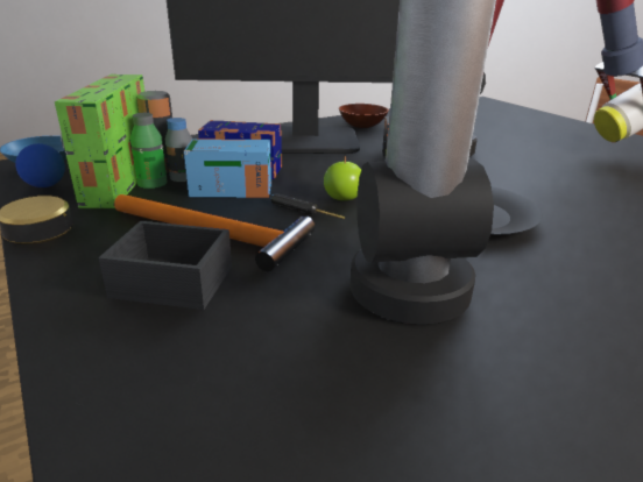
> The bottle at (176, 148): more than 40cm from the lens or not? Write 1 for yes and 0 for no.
1
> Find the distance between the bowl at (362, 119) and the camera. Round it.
Roughly 114cm
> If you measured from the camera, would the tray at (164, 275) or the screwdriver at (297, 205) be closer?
The tray
